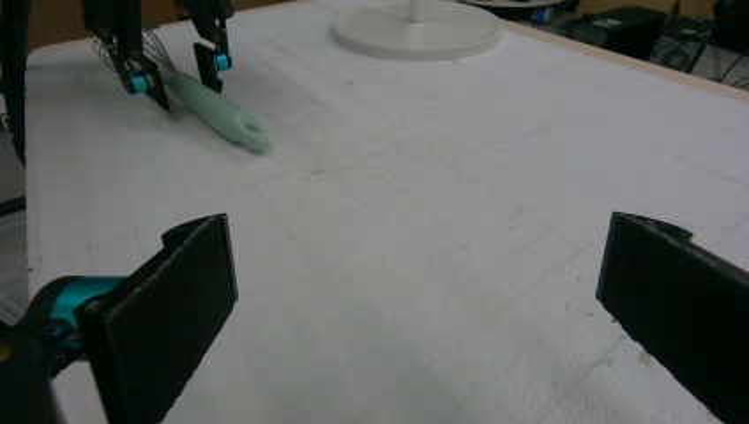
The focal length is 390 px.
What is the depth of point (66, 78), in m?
0.39
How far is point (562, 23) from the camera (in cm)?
217.3
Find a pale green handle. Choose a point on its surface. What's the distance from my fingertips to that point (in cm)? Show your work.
Where the fingertips would meet: pixel (404, 234), depth ≈ 11.2 cm
Pale green handle: pixel (221, 113), depth ≈ 28.2 cm
Forward = object depth - fingertip depth = 28.2 - 11.2 = 17.0 cm
Right of the fingertips ≈ -12.1 cm
Down from the fingertips ≈ -7.8 cm
Straight-line distance = sqrt(forward^2 + right^2 + down^2) = sqrt(17.0^2 + (-12.1)^2 + (-7.8)^2) = 22.3 cm
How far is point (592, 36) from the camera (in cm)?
135.3
